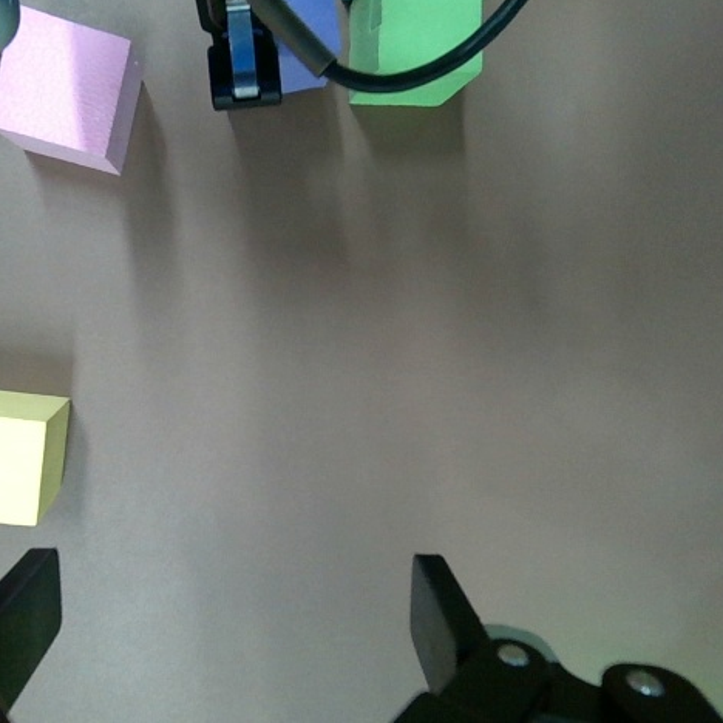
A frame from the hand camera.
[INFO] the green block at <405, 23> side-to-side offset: Right 3.2in.
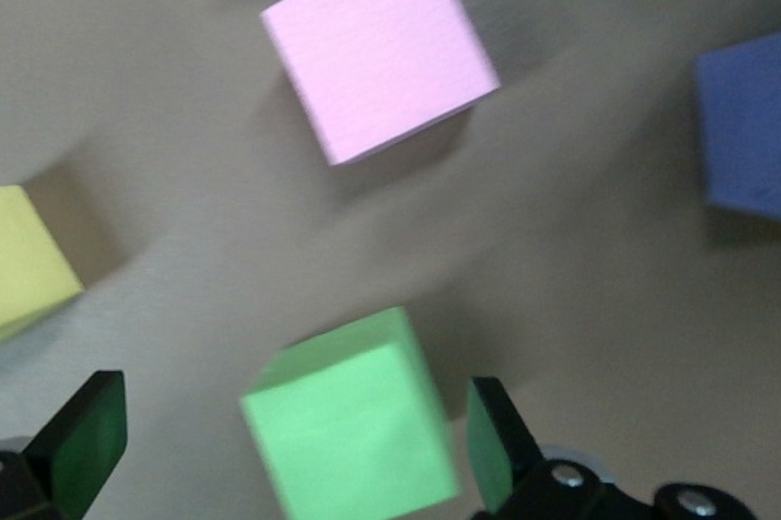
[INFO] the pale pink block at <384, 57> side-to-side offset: Right 1.1in.
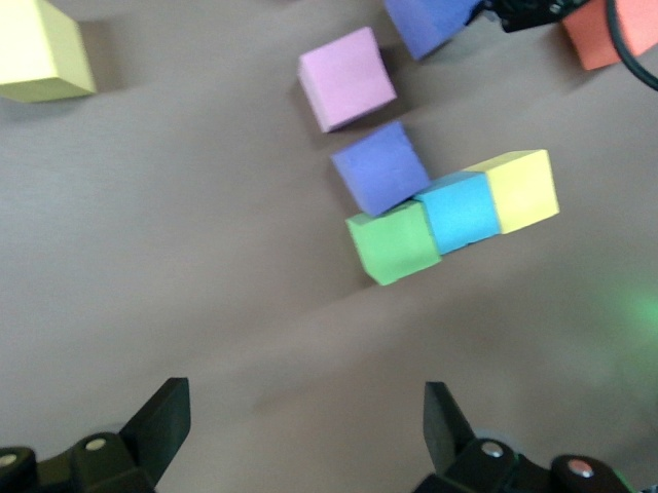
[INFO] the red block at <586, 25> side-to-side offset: Right 9.8in.
